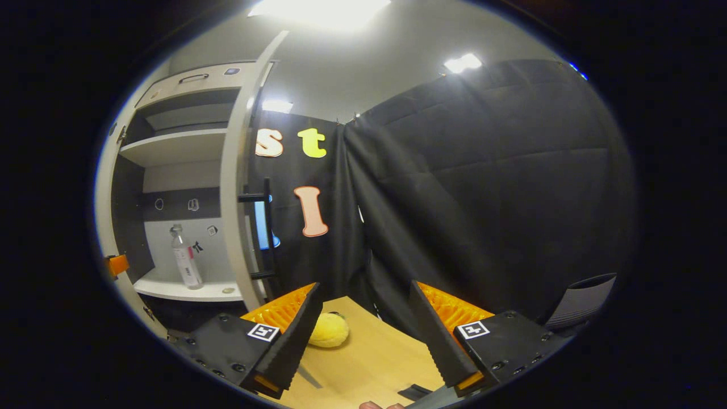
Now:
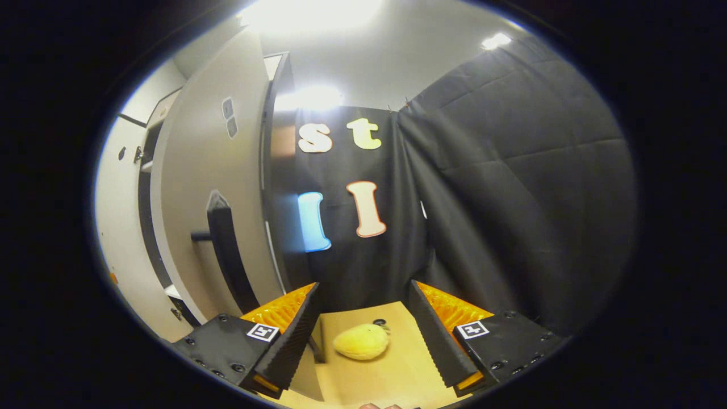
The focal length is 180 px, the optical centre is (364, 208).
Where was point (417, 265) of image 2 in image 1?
[358, 263]
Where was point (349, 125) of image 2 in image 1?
[299, 133]
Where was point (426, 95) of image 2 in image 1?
[374, 112]
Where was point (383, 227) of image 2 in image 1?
[325, 228]
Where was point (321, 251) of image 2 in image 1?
[272, 249]
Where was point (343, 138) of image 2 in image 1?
[293, 146]
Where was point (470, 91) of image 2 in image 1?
[414, 112]
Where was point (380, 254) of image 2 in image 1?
[324, 253]
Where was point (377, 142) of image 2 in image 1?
[323, 151]
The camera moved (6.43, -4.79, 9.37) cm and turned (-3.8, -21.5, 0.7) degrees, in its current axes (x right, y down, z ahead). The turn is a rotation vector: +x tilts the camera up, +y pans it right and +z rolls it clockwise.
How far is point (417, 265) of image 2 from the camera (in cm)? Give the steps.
Match in image 1: (358, 263)
Lens distortion: too large to triangulate
Depth by eye ≈ 91.8 cm
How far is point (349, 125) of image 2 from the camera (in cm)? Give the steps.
Match in image 1: (299, 133)
Lens distortion: too large to triangulate
Depth by eye ≈ 101.7 cm
